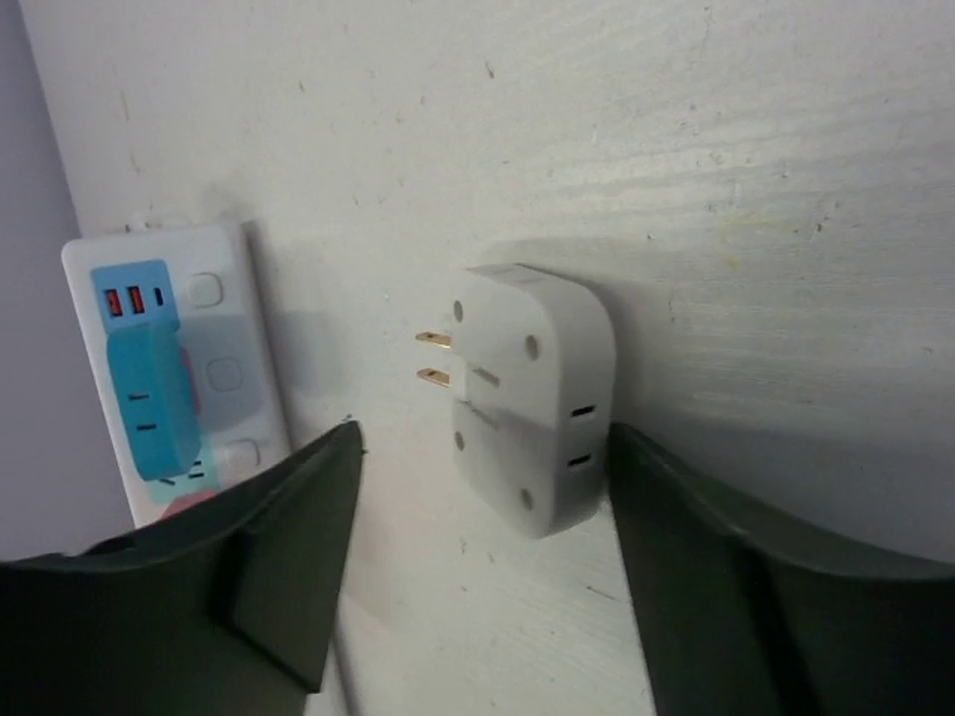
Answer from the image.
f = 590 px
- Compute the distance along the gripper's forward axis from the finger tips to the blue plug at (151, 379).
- About 2.5 in
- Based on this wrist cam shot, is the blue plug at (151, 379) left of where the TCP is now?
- Yes
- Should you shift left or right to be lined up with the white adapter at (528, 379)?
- Right
